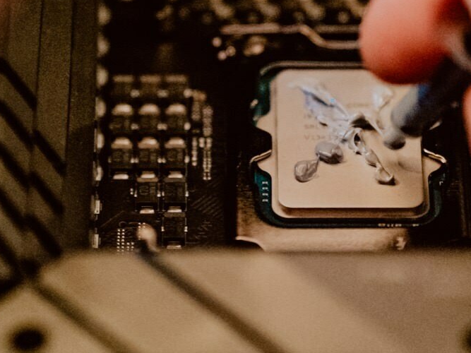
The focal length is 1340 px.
the cpu processor at column 337, row 152 aperture needed	3.6 cm
the cpu processor at column 337, row 152 camera depth	28.0 cm
